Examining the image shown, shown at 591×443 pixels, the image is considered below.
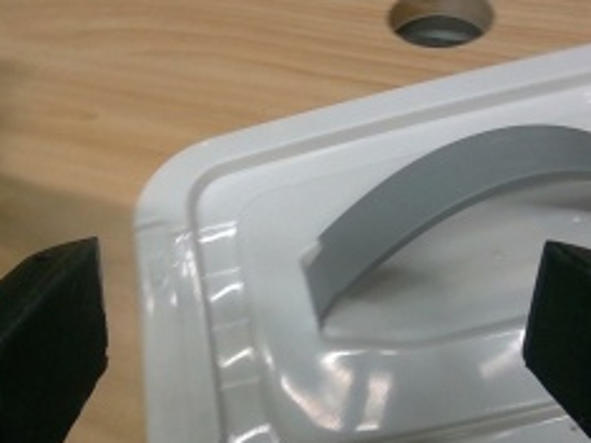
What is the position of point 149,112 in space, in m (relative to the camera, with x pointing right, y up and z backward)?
(-0.069, 0.052, -0.257)

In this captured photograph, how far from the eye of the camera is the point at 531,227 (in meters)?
0.20

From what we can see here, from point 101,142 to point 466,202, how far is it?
0.557 feet

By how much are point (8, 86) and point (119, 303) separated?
0.16 metres

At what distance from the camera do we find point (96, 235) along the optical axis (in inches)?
8.53

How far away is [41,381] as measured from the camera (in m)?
0.07

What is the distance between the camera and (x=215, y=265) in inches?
7.73

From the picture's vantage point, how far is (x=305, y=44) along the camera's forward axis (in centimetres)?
27.4

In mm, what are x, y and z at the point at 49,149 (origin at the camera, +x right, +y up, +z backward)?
(-116, 34, -251)

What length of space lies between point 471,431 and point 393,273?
2.24 inches

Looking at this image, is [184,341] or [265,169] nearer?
[184,341]

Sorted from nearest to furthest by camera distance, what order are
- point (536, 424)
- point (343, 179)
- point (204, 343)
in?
point (536, 424) → point (204, 343) → point (343, 179)

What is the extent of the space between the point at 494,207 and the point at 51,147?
7.67 inches

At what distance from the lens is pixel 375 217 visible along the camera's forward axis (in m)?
0.17

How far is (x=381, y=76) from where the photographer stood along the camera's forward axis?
25.3 cm

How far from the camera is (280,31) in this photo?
0.28 metres

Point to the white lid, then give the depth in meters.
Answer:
(484, 323), 0.177 meters

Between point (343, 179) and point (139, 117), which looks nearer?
point (343, 179)
